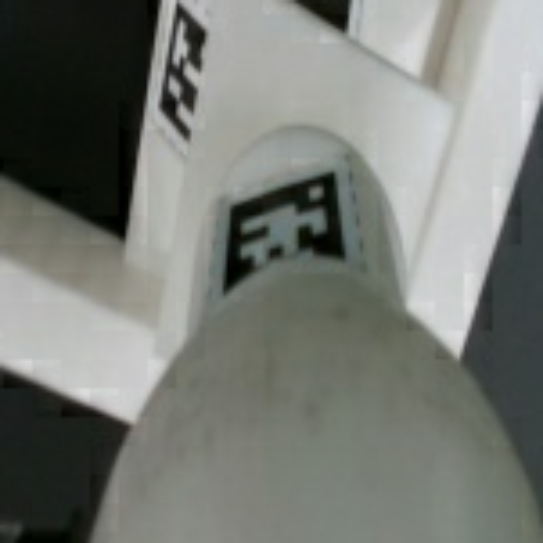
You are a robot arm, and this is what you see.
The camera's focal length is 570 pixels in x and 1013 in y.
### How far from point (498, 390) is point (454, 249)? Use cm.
About 6.4 centimetres, straight-line.

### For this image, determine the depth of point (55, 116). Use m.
I'd estimate 0.188 metres.

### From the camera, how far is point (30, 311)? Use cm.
16.9 centimetres from the camera.

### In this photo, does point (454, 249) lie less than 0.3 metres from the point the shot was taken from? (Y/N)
Y

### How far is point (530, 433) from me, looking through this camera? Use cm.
Its depth is about 22.4 centimetres.

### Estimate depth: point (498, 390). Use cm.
Approximately 21.8 centimetres.

